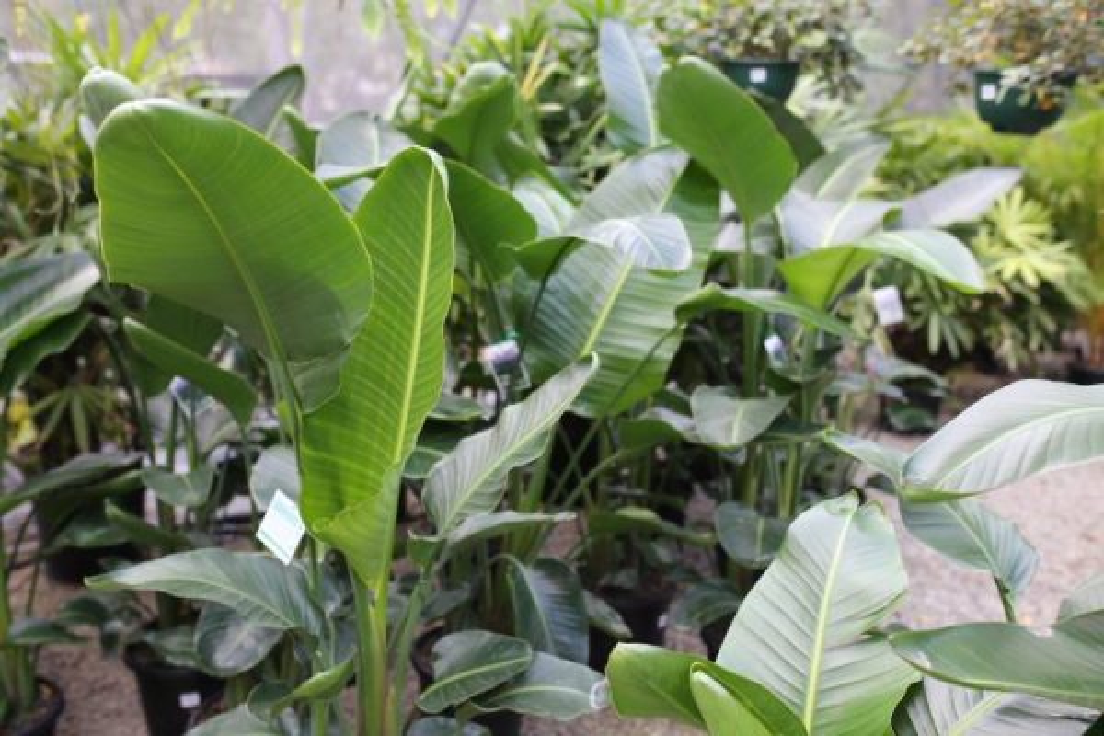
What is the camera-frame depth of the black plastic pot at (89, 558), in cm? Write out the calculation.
Opposite edges: (35, 511), (143, 511)
True size across the line of sight: about 28.4 cm
Size in the image = 143 - 35 = 108 px
Focal length: about 1070 px
Depth = focal length * true size / size in the image = 1070 * 28.4 / 108 = 281.4 cm
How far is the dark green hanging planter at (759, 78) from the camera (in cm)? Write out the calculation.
Opposite edges: (720, 67), (799, 69)
True size across the line of sight: about 20.0 cm
Size in the image = sqrt((799 - 720)^2 + (69 - 67)^2) = 79 px
Depth = focal length * true size / size in the image = 1070 * 20.0 / 79 = 270.9 cm
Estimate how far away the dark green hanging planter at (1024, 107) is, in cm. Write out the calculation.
Opposite edges: (973, 77), (1076, 81)
True size across the line of sight: about 26.6 cm
Size in the image = sqrt((1076 - 973)^2 + (81 - 77)^2) = 103 px
Depth = focal length * true size / size in the image = 1070 * 26.6 / 103 = 276.3 cm
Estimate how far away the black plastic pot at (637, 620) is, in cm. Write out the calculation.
Opposite edges: (602, 587), (602, 671)
True size across the line of sight: about 17.7 cm
Size in the image = 671 - 587 = 84 px
Depth = focal length * true size / size in the image = 1070 * 17.7 / 84 = 225.5 cm
